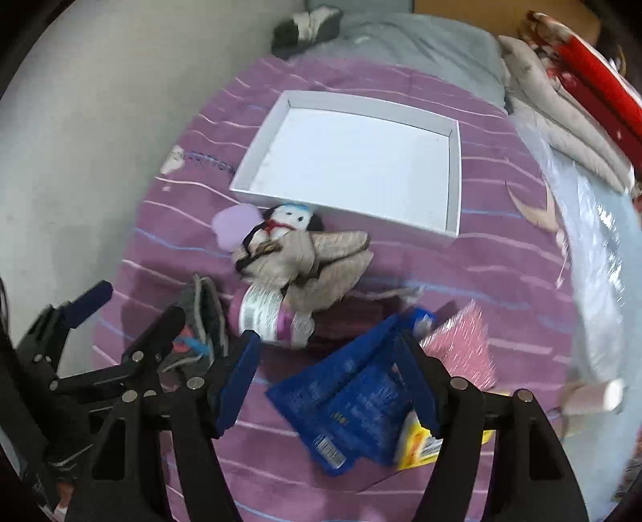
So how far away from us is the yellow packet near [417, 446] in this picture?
5.9 in
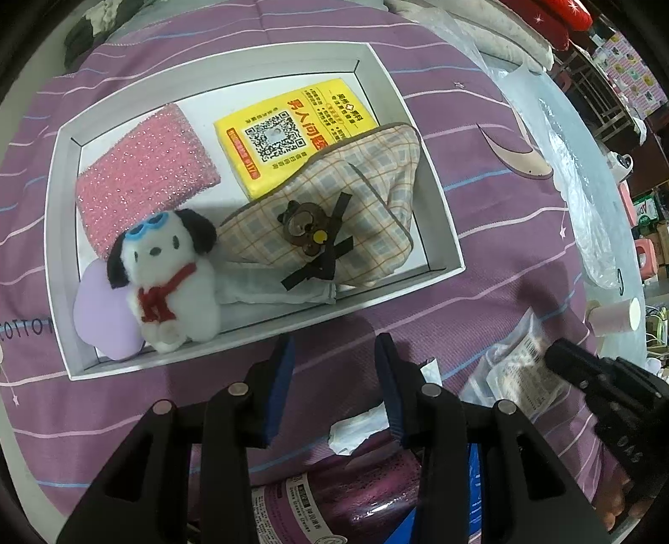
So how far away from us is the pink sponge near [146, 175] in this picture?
4.9 in
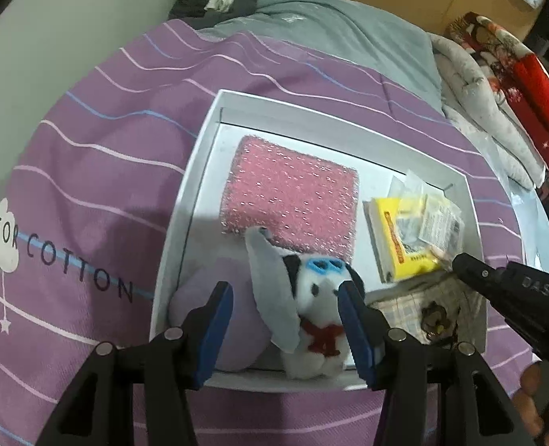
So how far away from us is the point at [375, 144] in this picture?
7.9 in
